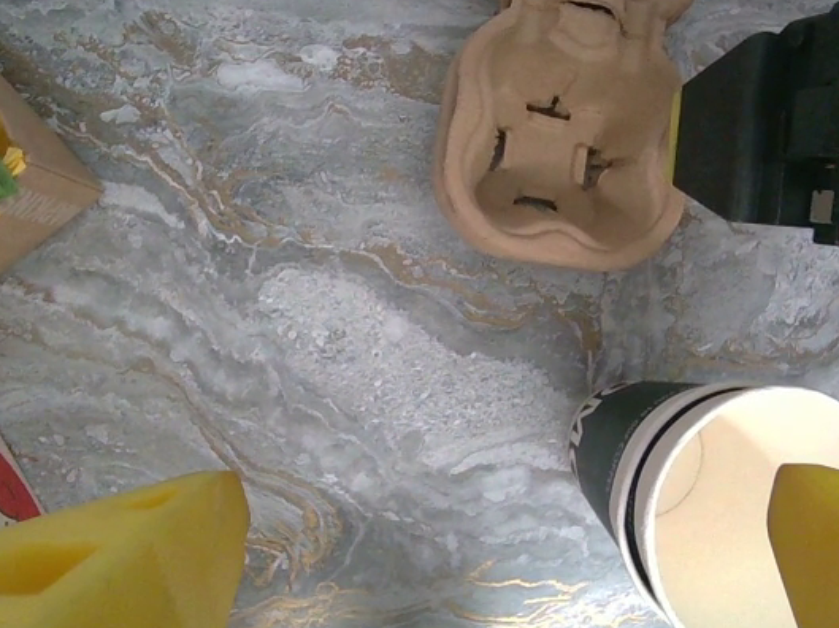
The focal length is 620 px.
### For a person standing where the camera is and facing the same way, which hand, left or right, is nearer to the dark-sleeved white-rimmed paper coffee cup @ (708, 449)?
right

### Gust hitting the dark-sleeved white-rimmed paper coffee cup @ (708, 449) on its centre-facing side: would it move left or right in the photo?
right

